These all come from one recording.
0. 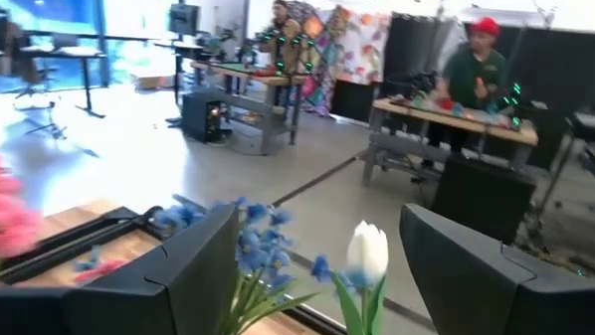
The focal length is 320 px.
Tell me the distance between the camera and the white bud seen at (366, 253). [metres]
0.27
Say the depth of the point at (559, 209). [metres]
3.09
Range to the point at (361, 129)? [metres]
5.04
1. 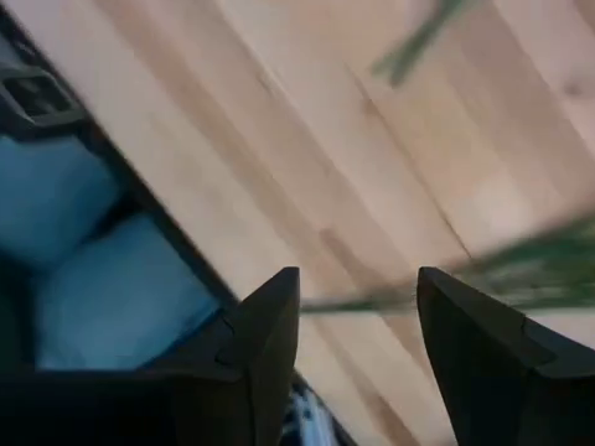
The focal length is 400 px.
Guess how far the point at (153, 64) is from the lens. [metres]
0.30
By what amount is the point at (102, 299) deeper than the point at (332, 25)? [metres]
0.14
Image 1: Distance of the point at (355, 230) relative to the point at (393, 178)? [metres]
0.05
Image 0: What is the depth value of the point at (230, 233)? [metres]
0.10
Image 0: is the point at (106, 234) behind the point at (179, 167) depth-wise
no
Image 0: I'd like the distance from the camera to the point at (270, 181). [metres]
3.00
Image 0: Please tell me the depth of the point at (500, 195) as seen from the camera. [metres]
2.32
